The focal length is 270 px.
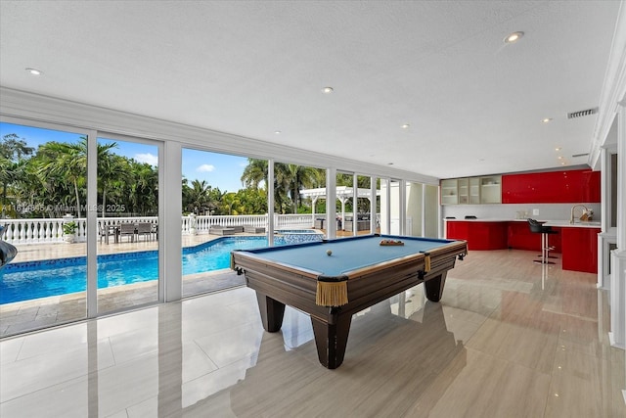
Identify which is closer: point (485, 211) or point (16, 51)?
point (16, 51)

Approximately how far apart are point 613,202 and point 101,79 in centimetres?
700

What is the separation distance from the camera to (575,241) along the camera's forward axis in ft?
17.7

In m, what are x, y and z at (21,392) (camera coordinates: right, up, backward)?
(-2.06, -1.29, -1.93)

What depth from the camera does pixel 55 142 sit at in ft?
10.2

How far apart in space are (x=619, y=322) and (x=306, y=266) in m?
2.82

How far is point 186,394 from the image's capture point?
1902mm

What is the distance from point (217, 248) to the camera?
20.4ft

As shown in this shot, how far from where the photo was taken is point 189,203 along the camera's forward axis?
14.7ft

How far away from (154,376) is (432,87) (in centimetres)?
349

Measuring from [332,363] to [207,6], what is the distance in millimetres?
2604

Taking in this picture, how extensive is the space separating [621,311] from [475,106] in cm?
236

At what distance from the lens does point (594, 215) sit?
7.14m

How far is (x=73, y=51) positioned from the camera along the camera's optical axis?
204 centimetres

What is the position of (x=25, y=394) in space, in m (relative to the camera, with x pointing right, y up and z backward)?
(-2.01, -1.29, -1.91)

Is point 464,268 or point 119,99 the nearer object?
point 119,99

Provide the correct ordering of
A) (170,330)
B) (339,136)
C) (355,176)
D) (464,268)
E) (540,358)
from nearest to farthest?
(540,358) → (170,330) → (339,136) → (464,268) → (355,176)

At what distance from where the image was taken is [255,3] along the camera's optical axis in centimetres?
158

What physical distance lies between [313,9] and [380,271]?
190 cm

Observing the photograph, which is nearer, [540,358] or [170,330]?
[540,358]

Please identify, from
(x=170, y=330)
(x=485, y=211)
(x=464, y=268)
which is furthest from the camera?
(x=485, y=211)

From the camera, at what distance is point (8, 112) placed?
2.70m

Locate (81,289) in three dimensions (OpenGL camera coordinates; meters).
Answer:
(-2.86, -0.99, -3.38)
